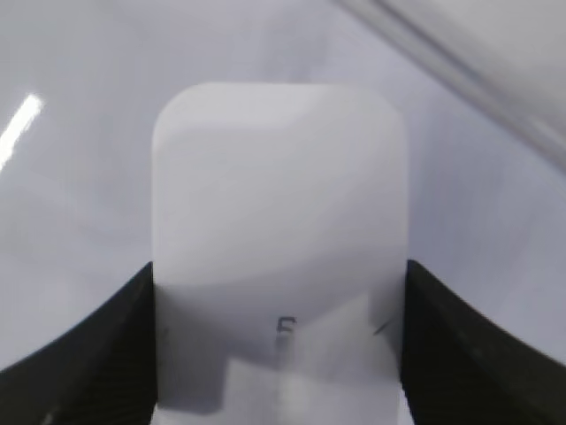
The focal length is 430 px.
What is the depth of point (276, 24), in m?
0.194
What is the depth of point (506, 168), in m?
0.204
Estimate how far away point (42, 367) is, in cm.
7.1
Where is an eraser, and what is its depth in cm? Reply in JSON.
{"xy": [279, 240], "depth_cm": 10.0}
